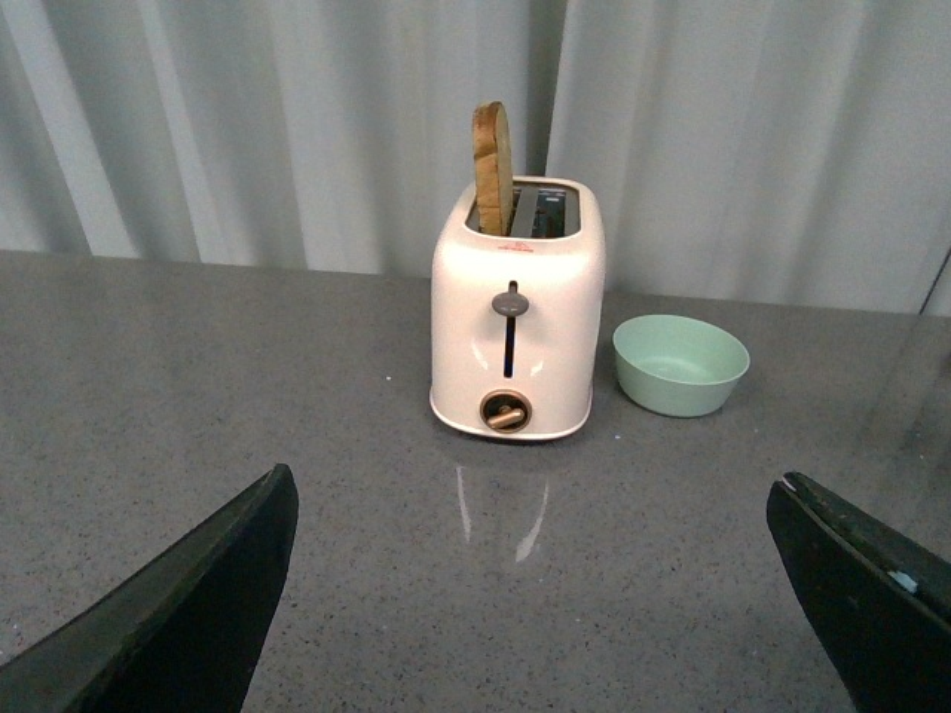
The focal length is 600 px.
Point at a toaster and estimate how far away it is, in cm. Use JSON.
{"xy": [519, 334], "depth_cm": 41.6}
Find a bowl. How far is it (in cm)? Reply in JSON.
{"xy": [682, 364], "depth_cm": 58.7}
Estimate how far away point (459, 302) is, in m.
0.417
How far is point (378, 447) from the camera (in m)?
0.476
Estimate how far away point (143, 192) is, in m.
0.757
